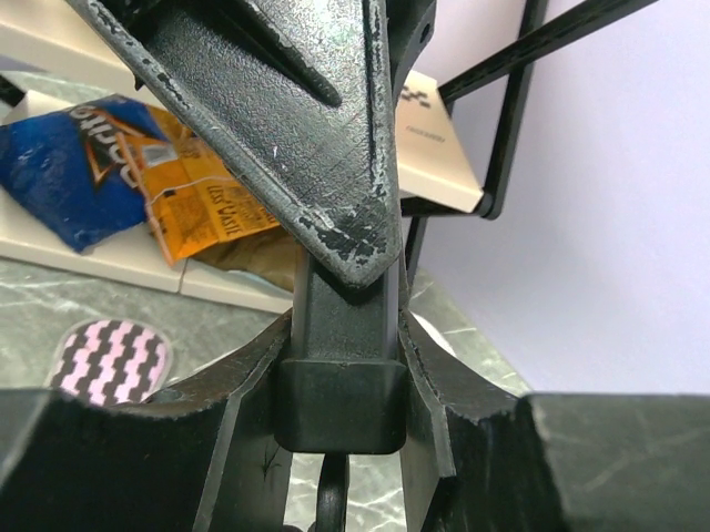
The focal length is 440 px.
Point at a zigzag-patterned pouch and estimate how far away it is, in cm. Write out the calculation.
Location: (111, 360)
Edge pixels: (57, 348), (166, 375)
Size in pixels = √((166 − 57)² + (375 − 348)²) = 112 px
Real size ≈ 9.1 cm
Distance from the camera = focal length × real size / size in pixels = 440 × 9.1 / 112 = 35.8 cm
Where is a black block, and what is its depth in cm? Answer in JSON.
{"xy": [337, 406], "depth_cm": 7.9}
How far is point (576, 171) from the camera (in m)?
0.507
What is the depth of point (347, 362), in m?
0.080
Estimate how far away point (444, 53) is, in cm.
58.5
